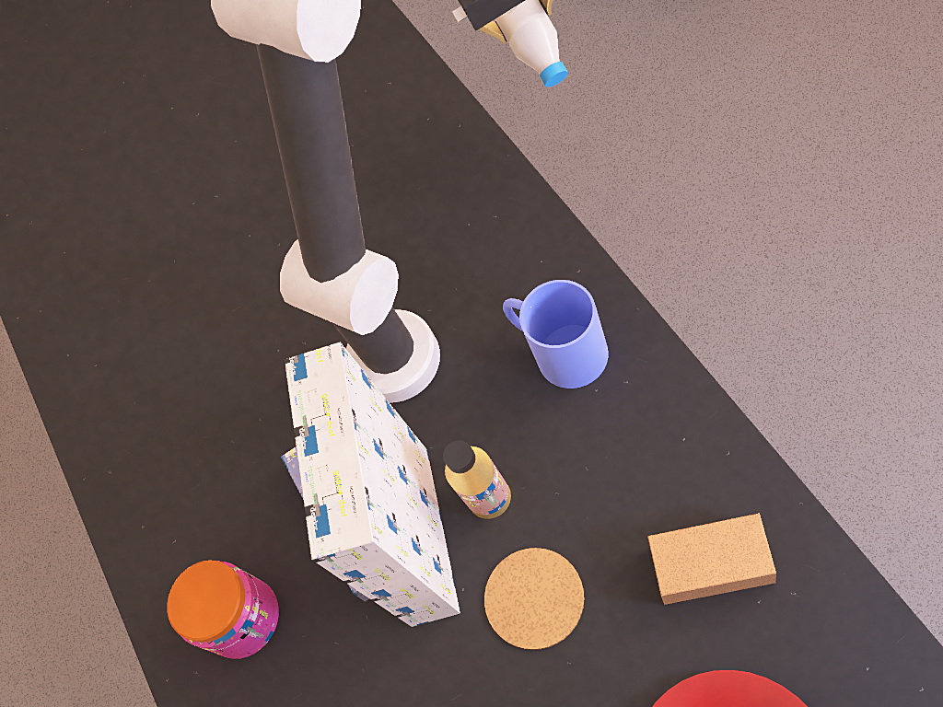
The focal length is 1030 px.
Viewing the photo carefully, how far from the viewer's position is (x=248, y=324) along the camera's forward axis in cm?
130.6

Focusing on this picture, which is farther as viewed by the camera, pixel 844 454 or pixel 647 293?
pixel 647 293

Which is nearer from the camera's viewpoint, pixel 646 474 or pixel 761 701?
pixel 761 701

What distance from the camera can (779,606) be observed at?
100.6cm

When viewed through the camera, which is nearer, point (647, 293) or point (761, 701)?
point (761, 701)

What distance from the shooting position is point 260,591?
109.0 centimetres

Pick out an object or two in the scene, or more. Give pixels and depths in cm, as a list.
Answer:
- coaster [534, 598]: 106.3 cm
- bottle [533, 40]: 117.2 cm

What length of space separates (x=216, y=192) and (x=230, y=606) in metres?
0.614

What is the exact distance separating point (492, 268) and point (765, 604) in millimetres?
501

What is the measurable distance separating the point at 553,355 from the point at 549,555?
209 mm

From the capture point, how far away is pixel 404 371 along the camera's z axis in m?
1.181

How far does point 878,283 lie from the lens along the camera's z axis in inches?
79.03

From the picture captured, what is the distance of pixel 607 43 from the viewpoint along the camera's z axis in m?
2.430

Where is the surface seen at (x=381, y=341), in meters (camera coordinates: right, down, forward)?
(-0.098, -0.013, 1.123)

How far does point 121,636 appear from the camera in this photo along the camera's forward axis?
2.075 metres

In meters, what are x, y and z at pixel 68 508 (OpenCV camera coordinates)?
(-0.875, 0.337, 2.237)

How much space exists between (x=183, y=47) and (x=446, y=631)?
38.68 inches

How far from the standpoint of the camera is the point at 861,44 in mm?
2255
